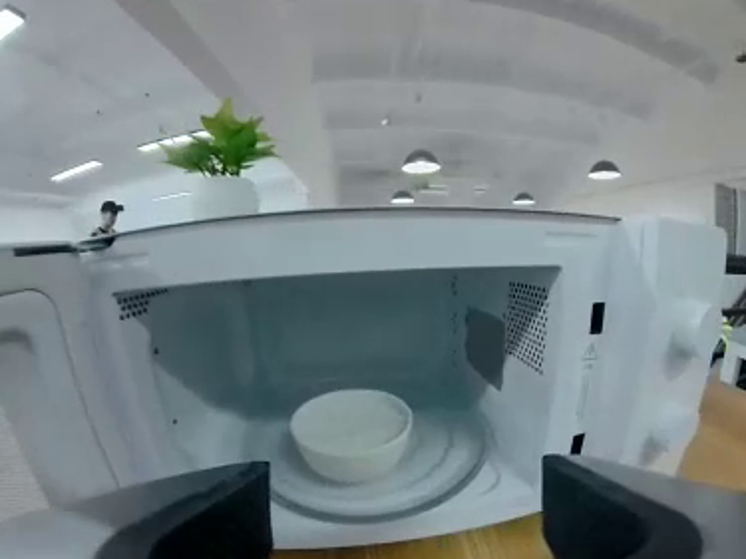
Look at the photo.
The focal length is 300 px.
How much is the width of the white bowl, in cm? 9.6 centimetres
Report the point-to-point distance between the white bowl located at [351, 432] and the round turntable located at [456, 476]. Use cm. 9.6 centimetres
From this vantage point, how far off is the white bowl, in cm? 23.3 centimetres
